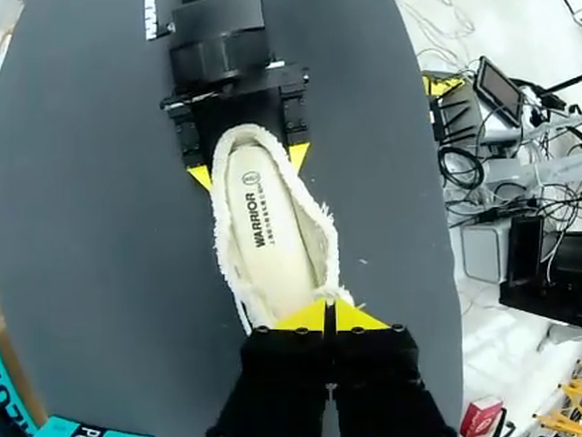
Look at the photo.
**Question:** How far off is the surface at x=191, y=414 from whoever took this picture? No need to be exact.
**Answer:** About 28 cm.

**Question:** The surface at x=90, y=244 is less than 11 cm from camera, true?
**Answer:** No.

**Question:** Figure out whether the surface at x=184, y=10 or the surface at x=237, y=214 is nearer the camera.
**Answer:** I'd say the surface at x=184, y=10.

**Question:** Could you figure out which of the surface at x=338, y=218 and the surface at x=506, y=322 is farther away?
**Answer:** The farther one is the surface at x=506, y=322.

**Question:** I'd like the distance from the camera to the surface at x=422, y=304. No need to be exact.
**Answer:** About 31 cm.

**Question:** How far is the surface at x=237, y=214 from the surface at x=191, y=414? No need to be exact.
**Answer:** It comes to 27 cm.

